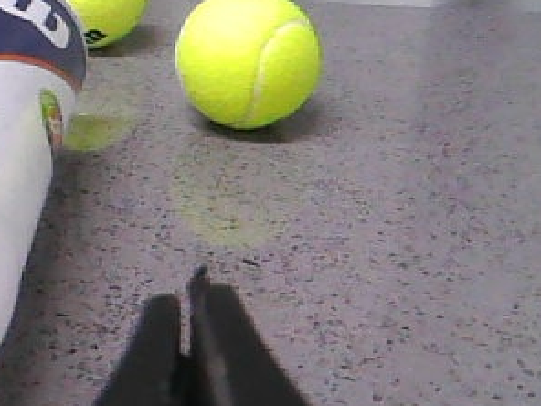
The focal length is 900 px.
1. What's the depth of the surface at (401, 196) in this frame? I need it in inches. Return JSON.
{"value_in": 15.0}
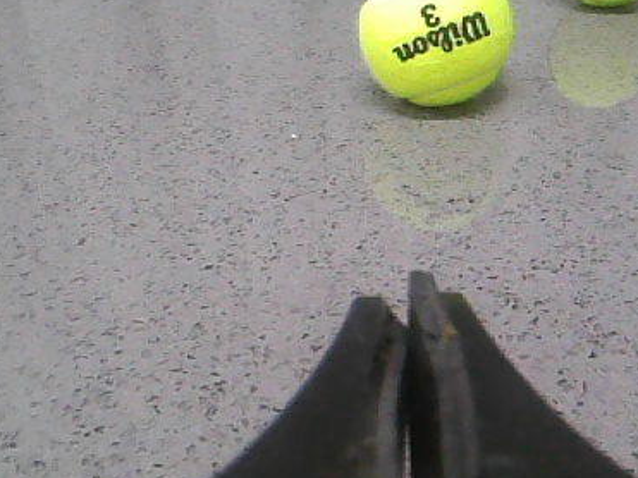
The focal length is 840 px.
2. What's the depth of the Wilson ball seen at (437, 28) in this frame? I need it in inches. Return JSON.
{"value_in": 13.6}
